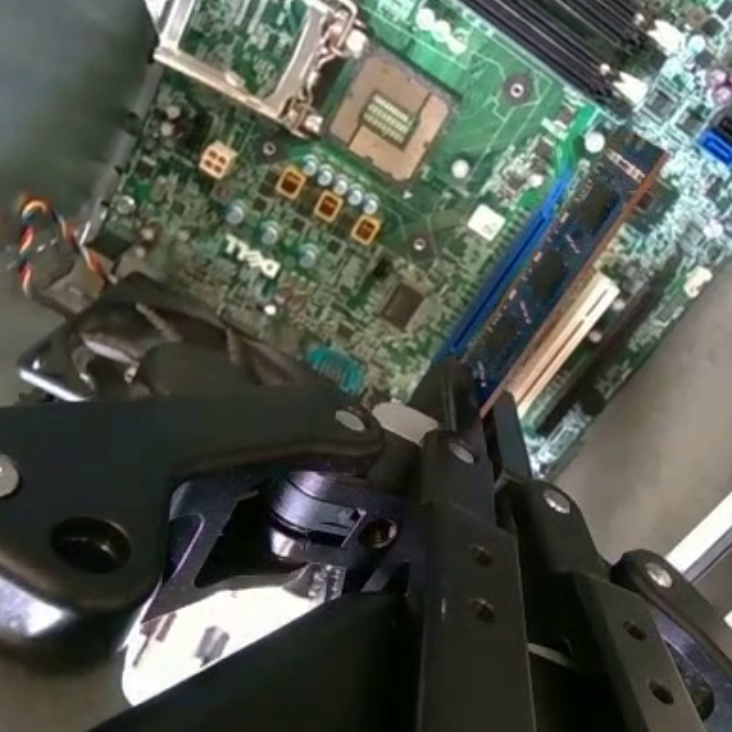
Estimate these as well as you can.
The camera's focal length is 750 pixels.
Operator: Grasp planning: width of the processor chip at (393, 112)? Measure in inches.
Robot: 1.6
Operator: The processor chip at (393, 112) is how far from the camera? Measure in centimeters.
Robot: 30.7
